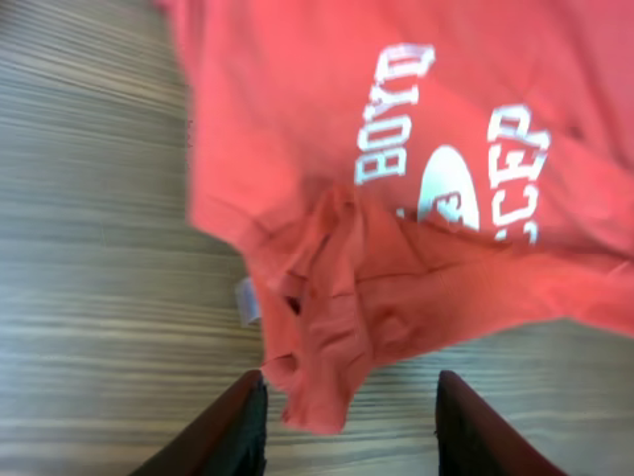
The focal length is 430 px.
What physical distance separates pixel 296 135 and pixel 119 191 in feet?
0.365

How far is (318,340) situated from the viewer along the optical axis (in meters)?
0.285

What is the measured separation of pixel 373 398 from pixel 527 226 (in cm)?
20.9

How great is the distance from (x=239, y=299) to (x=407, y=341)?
138mm

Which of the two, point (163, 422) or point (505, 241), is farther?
point (505, 241)

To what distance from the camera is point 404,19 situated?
281mm

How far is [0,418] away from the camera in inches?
11.07

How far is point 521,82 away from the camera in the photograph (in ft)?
1.067

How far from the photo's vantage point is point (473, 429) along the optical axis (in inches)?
2.57

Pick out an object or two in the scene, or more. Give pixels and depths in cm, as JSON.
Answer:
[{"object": "red T-shirt", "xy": [326, 329], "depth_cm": 28.5}]

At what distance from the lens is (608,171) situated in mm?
377

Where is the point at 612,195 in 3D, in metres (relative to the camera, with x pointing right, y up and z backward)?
(0.281, 0.041, -0.382)

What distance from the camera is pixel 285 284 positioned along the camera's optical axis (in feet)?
0.942

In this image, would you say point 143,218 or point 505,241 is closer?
point 143,218

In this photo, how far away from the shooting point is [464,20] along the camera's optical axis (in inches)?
11.59

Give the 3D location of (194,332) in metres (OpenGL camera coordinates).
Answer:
(-0.084, -0.065, -0.305)

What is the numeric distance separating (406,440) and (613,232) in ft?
0.942

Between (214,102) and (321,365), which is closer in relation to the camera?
(214,102)
